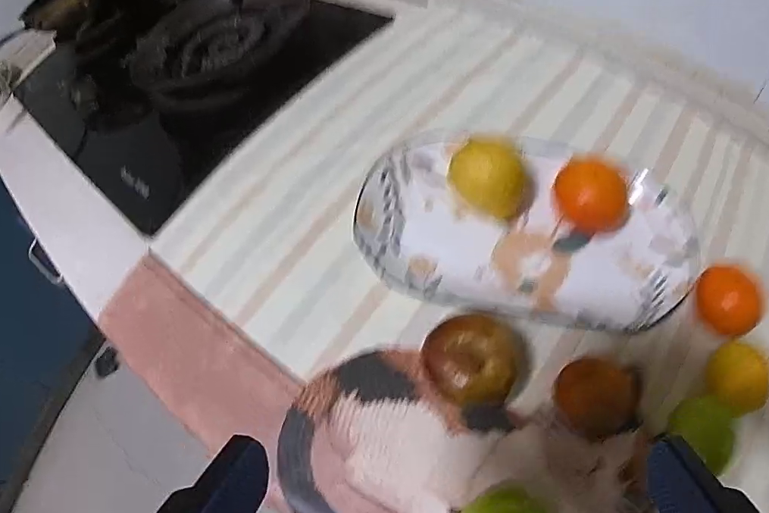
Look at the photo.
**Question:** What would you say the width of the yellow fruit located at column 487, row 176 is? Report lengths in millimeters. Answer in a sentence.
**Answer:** The physical width of the yellow fruit located at column 487, row 176 comes out to 64mm.

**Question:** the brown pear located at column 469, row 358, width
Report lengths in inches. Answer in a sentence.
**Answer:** To fit around the brown pear located at column 469, row 358, the fingers should spread 2.6in.

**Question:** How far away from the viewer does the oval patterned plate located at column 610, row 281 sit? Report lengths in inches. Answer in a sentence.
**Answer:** The depth of the oval patterned plate located at column 610, row 281 is 14.1in.

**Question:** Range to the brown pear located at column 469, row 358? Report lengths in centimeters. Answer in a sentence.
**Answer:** Along the camera's viewing axis, the brown pear located at column 469, row 358 is 28.3cm out.

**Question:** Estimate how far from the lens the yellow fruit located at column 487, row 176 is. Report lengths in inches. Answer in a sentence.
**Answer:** The z-distance from the camera to the yellow fruit located at column 487, row 176 is 13.4in.

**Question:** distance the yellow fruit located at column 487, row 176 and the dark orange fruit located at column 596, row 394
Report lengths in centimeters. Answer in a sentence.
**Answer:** The estimated distance from the dark orange fruit located at column 596, row 394 to the yellow fruit located at column 487, row 176 is 17.6cm.

